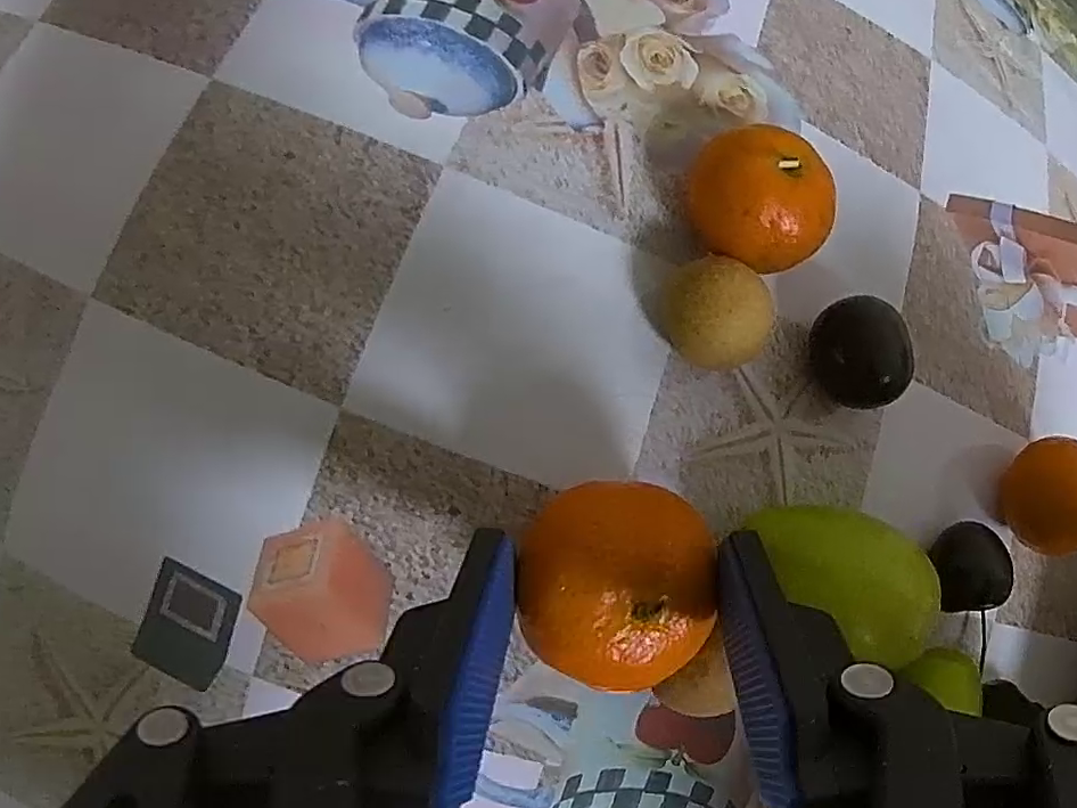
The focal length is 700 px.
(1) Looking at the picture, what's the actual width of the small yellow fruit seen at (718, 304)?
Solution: 2.5 cm
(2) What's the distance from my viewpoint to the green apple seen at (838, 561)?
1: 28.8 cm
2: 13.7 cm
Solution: 2
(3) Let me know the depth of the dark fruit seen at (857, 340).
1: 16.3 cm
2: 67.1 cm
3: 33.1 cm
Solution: 1
